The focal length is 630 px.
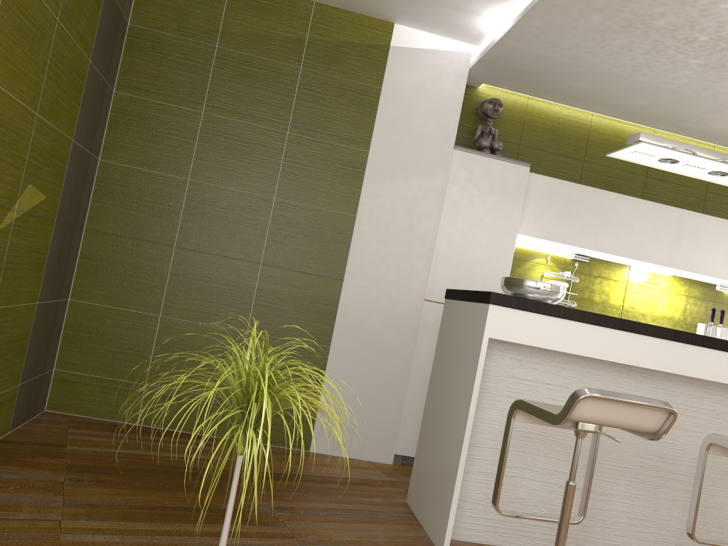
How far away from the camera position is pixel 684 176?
4.86 metres

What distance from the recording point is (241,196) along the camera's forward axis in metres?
3.85

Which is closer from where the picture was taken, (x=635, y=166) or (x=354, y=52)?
(x=354, y=52)

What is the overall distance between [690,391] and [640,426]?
3.61 ft

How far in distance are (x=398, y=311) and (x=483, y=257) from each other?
0.67 meters

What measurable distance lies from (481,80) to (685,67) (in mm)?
1318

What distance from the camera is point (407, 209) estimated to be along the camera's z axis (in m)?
4.02

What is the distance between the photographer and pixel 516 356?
2930 millimetres

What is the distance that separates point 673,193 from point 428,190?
2127 millimetres

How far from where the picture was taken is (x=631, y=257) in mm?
4422

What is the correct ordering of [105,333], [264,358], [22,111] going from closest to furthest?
[264,358] → [22,111] → [105,333]

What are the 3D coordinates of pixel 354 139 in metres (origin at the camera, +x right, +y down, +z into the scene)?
(-0.06, -0.84, 3.96)

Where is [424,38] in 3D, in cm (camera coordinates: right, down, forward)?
(39, -151, 405)

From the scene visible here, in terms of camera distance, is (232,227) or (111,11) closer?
(111,11)

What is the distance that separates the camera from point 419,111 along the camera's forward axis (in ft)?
13.2

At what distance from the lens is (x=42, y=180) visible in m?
2.89

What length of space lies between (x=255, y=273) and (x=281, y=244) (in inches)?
9.5

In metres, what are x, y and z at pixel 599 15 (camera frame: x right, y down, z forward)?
(1.22, -1.33, 3.26)

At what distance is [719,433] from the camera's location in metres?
3.10

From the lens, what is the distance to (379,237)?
399cm

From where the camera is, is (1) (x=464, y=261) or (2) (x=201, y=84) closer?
(2) (x=201, y=84)

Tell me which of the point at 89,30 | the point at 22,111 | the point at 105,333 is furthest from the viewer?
the point at 105,333

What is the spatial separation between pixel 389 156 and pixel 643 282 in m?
2.27
